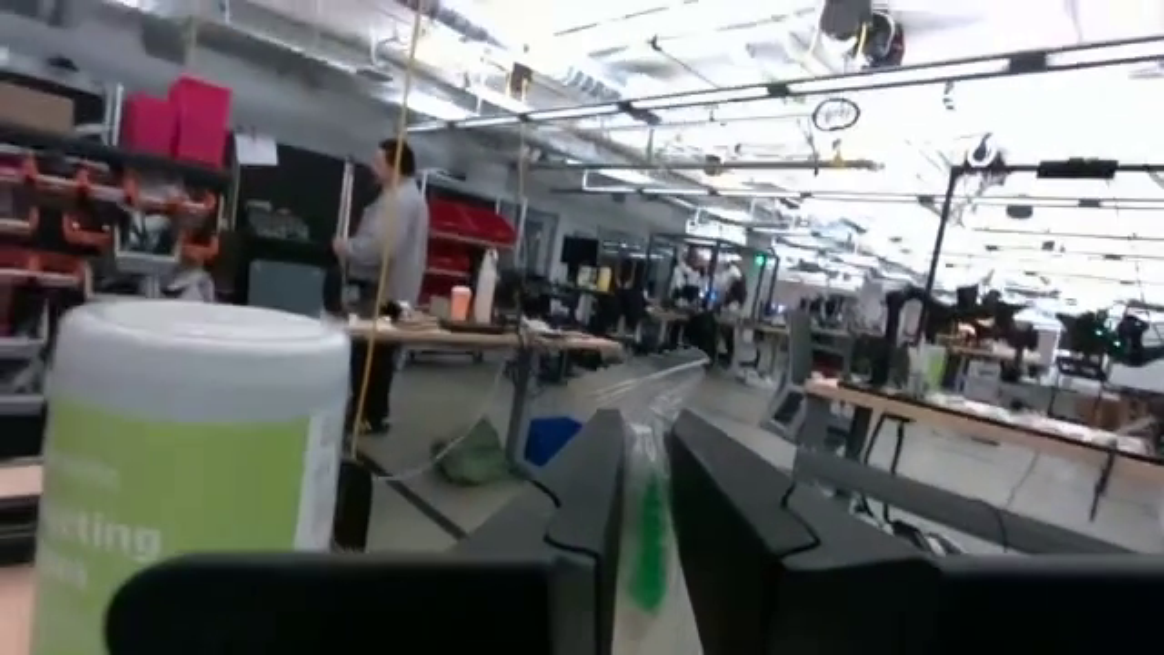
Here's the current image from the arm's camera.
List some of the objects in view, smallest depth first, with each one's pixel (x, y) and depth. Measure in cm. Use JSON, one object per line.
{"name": "white and green canister", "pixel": [175, 428], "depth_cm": 20.8}
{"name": "cardboard box", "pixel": [20, 106], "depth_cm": 154.9}
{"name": "red storage bin", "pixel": [150, 124], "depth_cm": 177.1}
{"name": "red storage bin", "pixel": [202, 108], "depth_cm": 182.2}
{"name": "wooden workbench", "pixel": [950, 413], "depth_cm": 196.4}
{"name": "wooden workbench", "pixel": [437, 337], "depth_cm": 232.2}
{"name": "green bag", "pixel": [479, 459], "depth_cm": 305.6}
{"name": "white bottle", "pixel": [486, 277], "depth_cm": 309.5}
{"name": "red storage bin", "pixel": [486, 226], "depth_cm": 462.3}
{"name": "black monitor", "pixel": [577, 251], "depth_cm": 527.4}

